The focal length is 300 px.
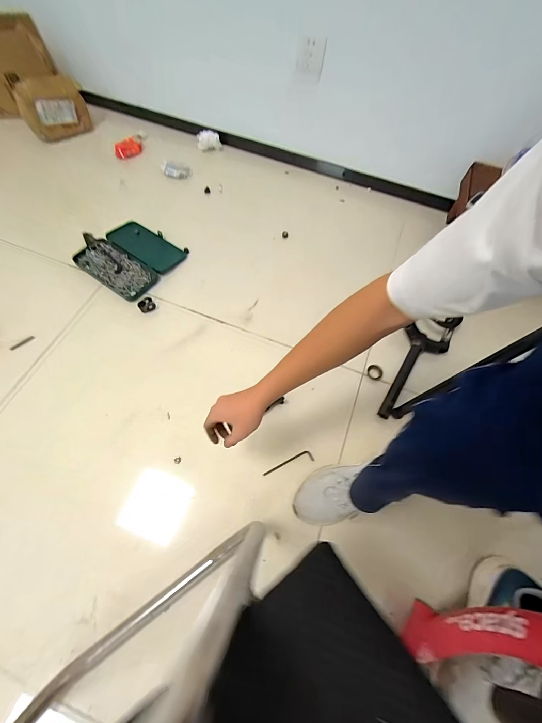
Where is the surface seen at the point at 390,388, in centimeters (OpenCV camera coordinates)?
(31.8, 7.2, 80.1)

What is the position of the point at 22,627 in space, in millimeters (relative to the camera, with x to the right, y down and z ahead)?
(-450, 482, 546)

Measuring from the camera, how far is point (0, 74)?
105.4cm

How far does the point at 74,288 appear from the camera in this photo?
861 millimetres

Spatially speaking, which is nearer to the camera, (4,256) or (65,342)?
(65,342)

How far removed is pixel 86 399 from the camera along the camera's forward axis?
729 millimetres

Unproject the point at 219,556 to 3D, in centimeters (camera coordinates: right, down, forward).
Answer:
(-9.9, 37.7, 58.1)

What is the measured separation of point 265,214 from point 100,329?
642mm

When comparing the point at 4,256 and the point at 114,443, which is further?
the point at 4,256

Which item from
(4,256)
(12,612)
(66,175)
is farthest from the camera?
(66,175)

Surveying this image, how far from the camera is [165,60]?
109.4 centimetres

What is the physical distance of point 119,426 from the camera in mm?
730

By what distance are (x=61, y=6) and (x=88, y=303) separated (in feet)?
3.44

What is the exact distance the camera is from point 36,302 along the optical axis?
829 mm

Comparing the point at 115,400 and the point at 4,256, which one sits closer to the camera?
the point at 115,400

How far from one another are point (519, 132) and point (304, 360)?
40.86 inches

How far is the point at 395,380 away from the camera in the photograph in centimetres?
80.2

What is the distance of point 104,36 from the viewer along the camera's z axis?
1.07m

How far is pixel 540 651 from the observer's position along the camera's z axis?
365mm

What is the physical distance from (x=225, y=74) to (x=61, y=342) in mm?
1068

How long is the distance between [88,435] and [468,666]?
34.10 inches

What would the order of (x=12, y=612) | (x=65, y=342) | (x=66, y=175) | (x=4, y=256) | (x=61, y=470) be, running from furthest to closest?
1. (x=66, y=175)
2. (x=4, y=256)
3. (x=65, y=342)
4. (x=61, y=470)
5. (x=12, y=612)

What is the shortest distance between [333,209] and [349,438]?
0.84 metres
